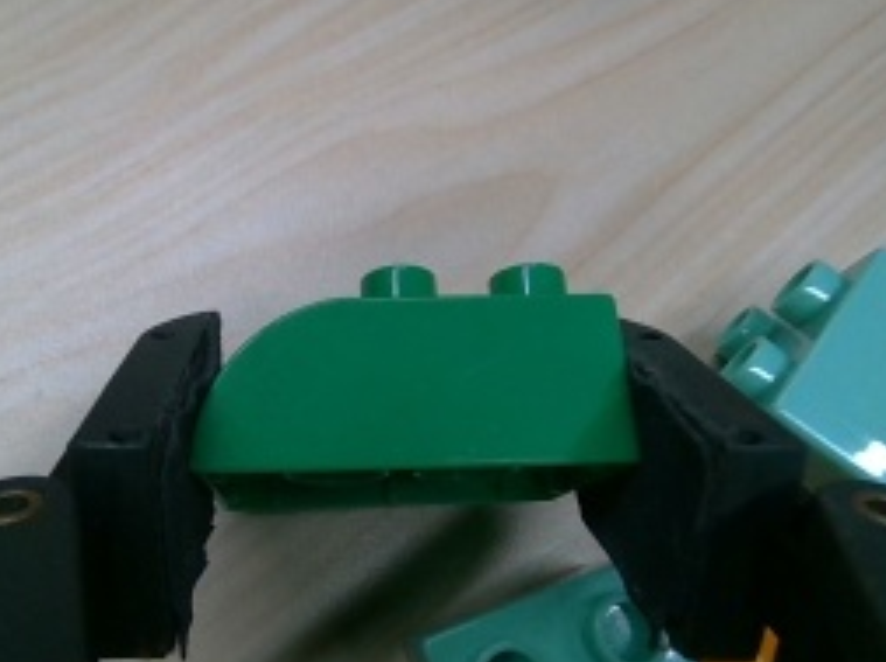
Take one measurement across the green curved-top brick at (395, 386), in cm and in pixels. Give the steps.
Real span ~ 4.4 cm
Endpoints: (212, 394), (625, 377)
Apparent span = sqrt((625 - 212)**2 + (394 - 377)**2) = 413 px
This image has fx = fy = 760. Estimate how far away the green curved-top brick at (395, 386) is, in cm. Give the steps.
Distance from the camera = focal length * real span / apparent span = 760 * 4.4 / 413 = 8.1 cm
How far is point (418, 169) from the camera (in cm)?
14.1
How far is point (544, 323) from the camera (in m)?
0.082
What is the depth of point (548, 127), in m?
0.145
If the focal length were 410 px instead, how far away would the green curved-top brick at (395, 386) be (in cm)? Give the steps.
Distance from the camera = focal length * real span / apparent span = 410 * 4.4 / 413 = 4.4 cm
